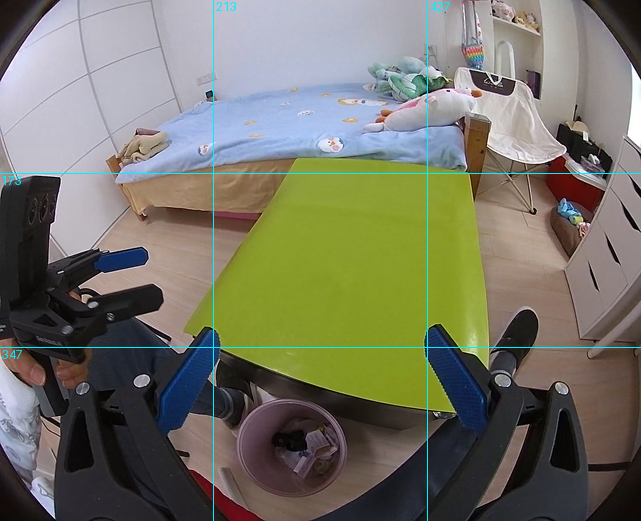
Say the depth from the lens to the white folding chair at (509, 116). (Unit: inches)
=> That's 35.9 in.
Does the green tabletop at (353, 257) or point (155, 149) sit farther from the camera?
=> Point (155, 149).
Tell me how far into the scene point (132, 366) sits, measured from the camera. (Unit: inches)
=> About 9.7 in from the camera.
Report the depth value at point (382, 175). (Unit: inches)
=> It's about 22.6 in away.
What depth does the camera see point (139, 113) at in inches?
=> The camera is 56.2 in from point (139, 113).
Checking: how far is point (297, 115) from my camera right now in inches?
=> 40.5 in from the camera.
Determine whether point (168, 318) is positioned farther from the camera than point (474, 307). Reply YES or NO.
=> YES
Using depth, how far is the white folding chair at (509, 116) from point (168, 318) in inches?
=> They're about 78.7 in apart.
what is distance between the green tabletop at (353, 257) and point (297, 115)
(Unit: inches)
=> approx 36.8 in
